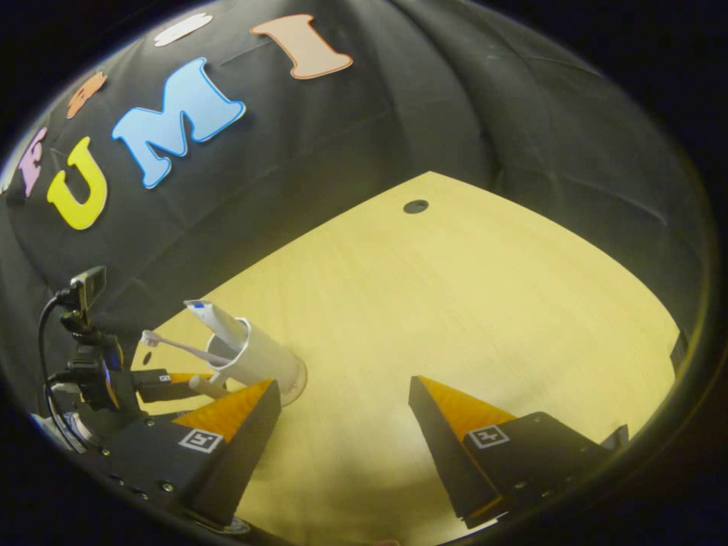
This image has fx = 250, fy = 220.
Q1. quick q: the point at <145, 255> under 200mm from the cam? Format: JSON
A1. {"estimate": false}

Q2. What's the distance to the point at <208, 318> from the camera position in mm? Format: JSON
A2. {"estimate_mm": 187}

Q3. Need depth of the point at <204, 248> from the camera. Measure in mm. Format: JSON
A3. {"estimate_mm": 563}

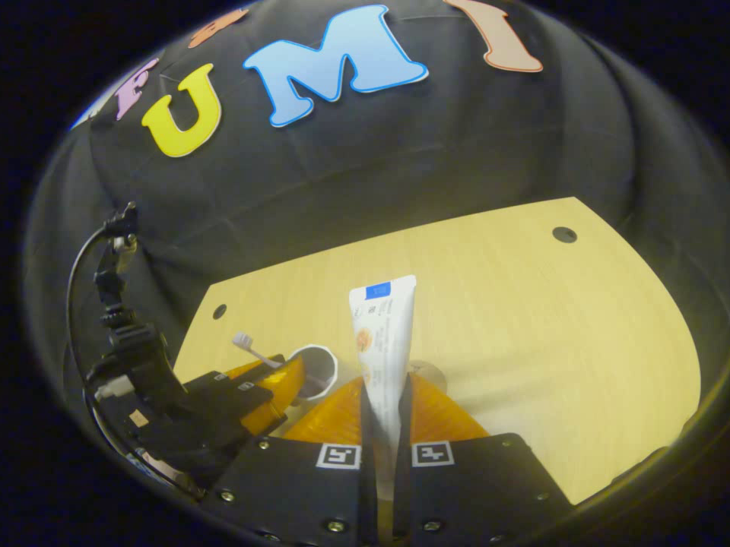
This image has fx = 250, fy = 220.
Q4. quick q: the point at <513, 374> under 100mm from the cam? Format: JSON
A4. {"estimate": false}

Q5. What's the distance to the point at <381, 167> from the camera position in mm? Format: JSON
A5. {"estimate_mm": 491}

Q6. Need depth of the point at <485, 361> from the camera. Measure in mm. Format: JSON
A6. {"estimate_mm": 273}

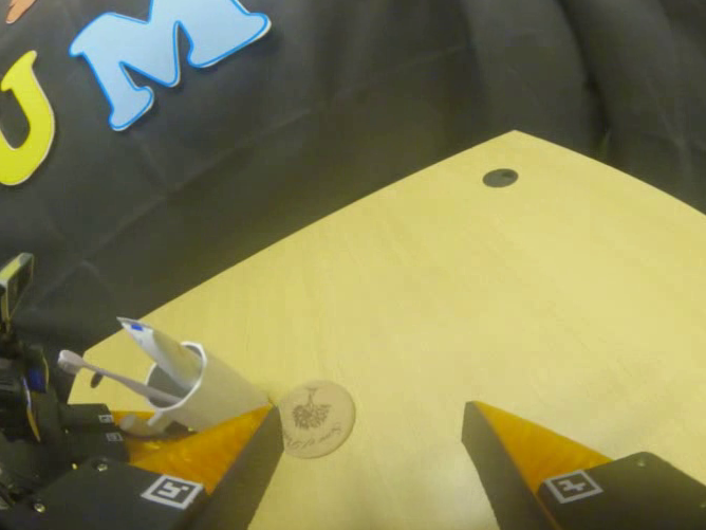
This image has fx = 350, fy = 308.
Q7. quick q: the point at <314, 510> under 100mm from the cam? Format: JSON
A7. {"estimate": false}

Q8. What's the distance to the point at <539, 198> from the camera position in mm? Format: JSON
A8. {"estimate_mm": 374}

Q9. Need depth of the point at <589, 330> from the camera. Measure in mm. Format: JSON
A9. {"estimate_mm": 221}

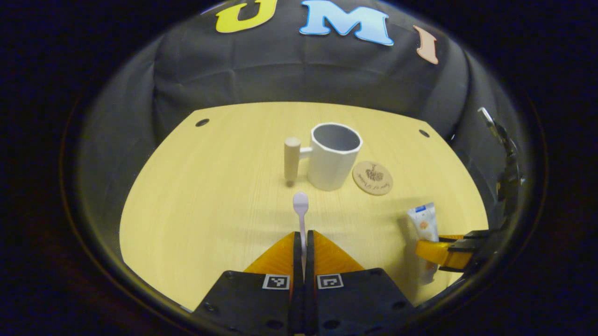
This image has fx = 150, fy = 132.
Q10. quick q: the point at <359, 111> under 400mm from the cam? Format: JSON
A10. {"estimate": false}

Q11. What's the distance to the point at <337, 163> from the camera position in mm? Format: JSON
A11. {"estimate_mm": 218}

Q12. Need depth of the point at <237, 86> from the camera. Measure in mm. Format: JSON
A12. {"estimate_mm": 519}

